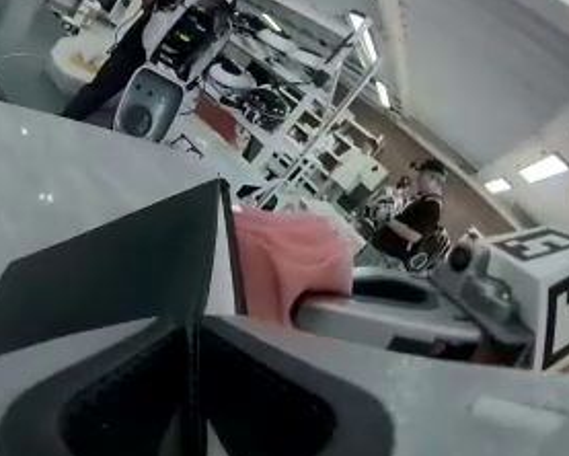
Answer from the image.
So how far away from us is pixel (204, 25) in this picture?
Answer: 120.2 centimetres
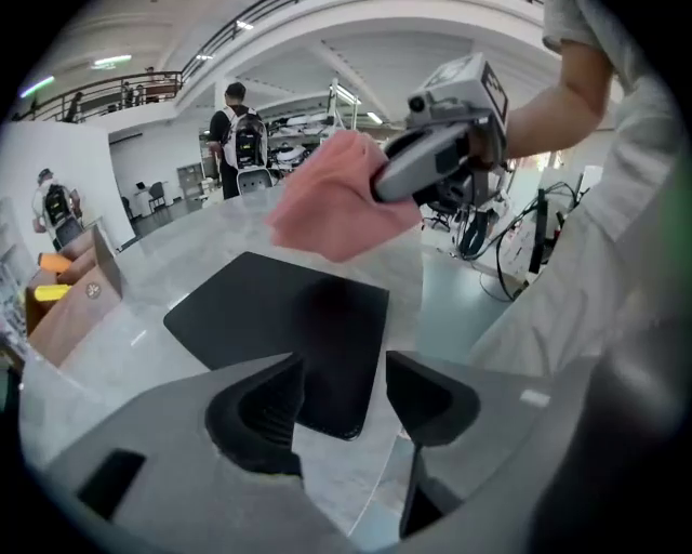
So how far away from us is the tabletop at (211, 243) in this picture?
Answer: 26.2 centimetres
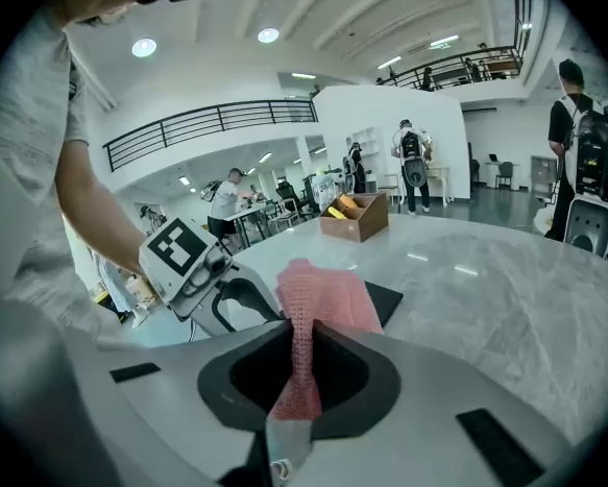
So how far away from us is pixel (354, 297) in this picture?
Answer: 11.8 centimetres
